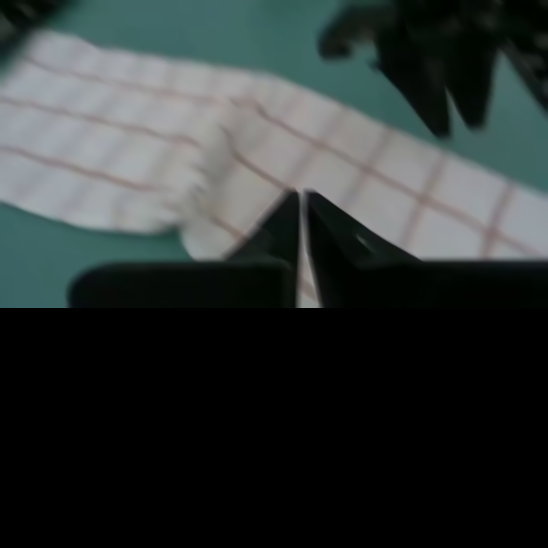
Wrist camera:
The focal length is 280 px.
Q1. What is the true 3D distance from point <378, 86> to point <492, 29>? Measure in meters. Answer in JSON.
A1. {"answer_m": 0.152}

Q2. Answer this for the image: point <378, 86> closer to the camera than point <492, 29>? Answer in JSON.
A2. {"answer": false}

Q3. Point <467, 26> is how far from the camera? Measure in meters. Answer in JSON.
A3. {"answer_m": 0.204}

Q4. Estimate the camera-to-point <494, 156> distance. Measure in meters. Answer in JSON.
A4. {"answer_m": 0.283}

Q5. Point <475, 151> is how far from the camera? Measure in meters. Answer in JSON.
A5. {"answer_m": 0.285}

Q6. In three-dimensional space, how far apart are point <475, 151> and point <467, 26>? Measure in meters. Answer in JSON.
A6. {"answer_m": 0.139}

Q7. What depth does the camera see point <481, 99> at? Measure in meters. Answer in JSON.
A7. {"answer_m": 0.208}

